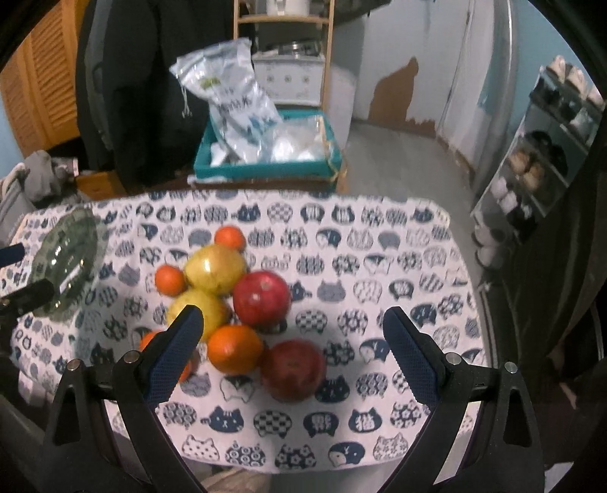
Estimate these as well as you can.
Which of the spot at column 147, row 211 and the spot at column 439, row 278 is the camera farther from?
The spot at column 147, row 211 sits farther back.
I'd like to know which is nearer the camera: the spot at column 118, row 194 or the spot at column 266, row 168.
The spot at column 266, row 168 is closer to the camera.
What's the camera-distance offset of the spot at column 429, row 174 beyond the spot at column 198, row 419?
by 95.0cm
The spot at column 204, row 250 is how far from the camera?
Looks like 27.2cm.
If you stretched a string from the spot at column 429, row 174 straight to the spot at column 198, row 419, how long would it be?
About 143.5cm.
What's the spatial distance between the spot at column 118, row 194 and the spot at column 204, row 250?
roughly 86.7cm
